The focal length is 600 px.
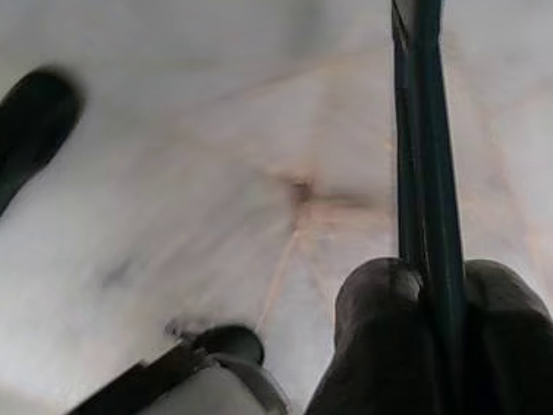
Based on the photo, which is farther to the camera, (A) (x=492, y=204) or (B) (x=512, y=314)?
(A) (x=492, y=204)

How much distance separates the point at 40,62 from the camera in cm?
62.8

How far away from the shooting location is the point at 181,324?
1.994 ft

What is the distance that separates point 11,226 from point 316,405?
0.611m

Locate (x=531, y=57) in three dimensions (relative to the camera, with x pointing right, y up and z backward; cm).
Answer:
(27.4, 16.1, -62.3)

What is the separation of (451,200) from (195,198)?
1.783ft

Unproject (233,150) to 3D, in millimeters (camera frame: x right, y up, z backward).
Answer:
(-42, 58, -620)

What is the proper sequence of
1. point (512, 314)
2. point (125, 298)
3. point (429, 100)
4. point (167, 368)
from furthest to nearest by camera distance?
point (125, 298) > point (167, 368) > point (429, 100) > point (512, 314)

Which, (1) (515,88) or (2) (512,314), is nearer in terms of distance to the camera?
(2) (512,314)

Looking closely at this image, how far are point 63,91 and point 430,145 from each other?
58.3cm

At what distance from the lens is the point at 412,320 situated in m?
0.071

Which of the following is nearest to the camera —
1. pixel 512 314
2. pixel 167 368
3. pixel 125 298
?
pixel 512 314

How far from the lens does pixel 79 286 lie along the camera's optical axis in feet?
2.003

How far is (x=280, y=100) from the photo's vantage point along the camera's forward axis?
62.5 centimetres

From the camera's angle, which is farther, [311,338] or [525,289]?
[311,338]

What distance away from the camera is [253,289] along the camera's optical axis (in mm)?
611

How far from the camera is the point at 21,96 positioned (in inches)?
23.40

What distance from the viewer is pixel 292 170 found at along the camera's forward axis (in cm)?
62.1

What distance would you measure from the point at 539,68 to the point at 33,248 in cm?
55.9

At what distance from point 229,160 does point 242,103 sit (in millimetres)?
60

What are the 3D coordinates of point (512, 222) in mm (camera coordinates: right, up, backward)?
(254, -15, -614)

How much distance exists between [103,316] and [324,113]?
307 millimetres

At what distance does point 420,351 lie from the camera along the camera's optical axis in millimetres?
66
